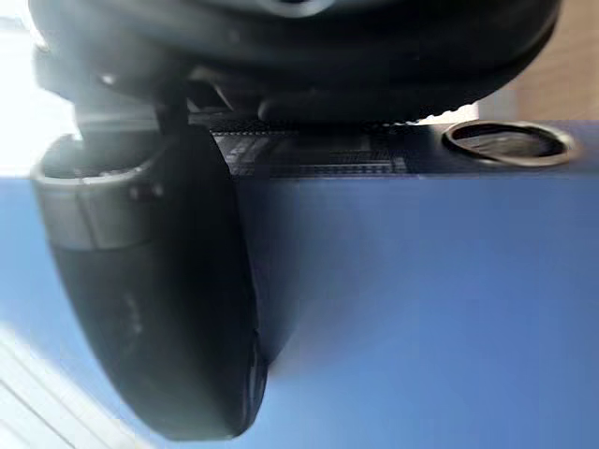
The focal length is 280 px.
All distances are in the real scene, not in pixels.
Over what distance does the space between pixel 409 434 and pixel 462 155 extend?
0.10 meters

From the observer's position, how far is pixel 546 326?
2.90 inches

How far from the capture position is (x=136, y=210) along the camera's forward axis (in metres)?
0.04

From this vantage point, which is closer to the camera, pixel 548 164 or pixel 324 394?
pixel 548 164

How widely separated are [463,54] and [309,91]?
0.108 feet

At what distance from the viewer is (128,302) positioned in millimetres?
51

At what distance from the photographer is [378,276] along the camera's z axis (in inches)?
2.84

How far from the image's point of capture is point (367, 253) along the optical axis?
0.07m

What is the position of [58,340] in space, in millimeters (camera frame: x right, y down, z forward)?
(-99, 46, 113)

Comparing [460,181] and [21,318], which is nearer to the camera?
[460,181]

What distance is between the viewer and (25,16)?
4.4 centimetres

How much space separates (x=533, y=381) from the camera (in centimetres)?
8.3

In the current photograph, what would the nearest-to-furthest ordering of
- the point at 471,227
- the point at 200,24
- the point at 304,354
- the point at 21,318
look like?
the point at 200,24 < the point at 471,227 < the point at 304,354 < the point at 21,318

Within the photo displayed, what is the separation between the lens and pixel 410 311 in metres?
0.08

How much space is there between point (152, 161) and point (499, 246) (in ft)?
0.24

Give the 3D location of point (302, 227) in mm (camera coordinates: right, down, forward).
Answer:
(0, 0, 68)

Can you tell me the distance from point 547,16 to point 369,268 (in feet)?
0.21

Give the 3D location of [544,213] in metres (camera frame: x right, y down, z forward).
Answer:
(0.053, -0.003, 0.061)

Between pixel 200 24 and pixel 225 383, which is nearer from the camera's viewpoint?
pixel 200 24

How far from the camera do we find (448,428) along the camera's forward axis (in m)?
0.10

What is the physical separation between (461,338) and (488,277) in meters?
0.02

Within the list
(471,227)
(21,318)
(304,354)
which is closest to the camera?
(471,227)

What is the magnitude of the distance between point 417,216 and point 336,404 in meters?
0.07
